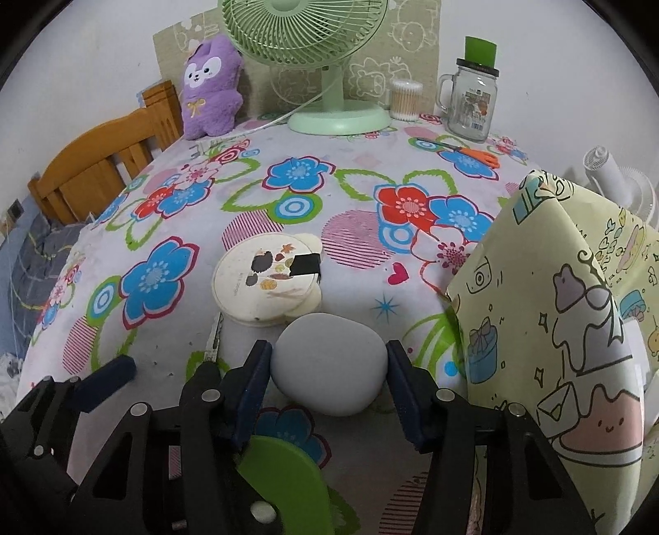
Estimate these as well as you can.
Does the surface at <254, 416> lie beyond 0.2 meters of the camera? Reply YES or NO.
NO
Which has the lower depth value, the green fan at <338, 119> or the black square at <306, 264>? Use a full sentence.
Looking at the green fan at <338, 119> and the black square at <306, 264>, the camera sits closer to the black square.
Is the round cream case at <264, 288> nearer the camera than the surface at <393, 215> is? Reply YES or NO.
YES
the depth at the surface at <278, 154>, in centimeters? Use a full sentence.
Along the camera's viewing axis, the surface at <278, 154> is 29.3 centimeters out.
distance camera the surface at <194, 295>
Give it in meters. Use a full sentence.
Seen from the camera, the surface at <194, 295> lies at a depth of 0.165 meters.
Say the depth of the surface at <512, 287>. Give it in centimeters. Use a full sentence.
From the lens, the surface at <512, 287> is about 7.7 centimeters away.
